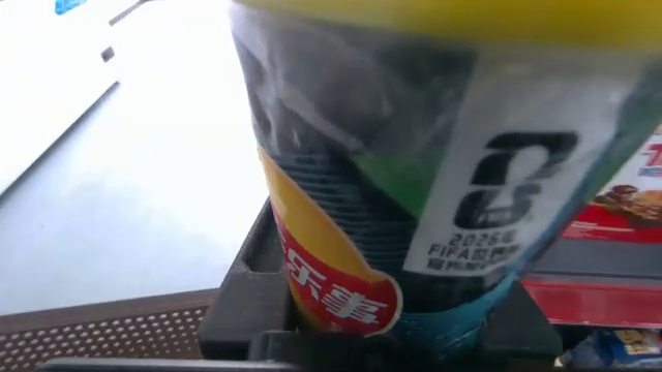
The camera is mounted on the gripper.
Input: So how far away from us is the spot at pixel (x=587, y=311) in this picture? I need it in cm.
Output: 28.7
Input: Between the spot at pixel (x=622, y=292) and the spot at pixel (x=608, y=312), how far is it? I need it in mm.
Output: 20
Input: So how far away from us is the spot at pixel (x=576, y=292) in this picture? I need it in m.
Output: 0.287
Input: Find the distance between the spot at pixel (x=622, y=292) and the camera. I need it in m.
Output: 0.286
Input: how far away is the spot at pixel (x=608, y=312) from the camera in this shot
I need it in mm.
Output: 287
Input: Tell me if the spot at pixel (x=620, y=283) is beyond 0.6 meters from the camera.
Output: No.
